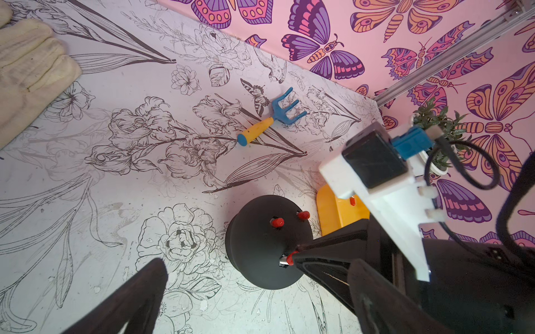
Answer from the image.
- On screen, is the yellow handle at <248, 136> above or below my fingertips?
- The yellow handle at <248, 136> appears above the fingertips in the picture.
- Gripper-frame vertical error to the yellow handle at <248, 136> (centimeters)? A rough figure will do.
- Shift 3 centimetres down.
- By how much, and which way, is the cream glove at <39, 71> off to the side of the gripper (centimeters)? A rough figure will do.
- It comes to 29 centimetres to the left.
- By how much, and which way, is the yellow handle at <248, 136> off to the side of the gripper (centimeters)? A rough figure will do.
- It comes to 2 centimetres to the left.
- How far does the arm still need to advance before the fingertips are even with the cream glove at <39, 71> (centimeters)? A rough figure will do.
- Approximately 21 centimetres.
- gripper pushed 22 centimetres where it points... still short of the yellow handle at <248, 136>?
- yes
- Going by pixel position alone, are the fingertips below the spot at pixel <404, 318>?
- No.
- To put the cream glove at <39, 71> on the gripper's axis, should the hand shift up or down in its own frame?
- It's up.
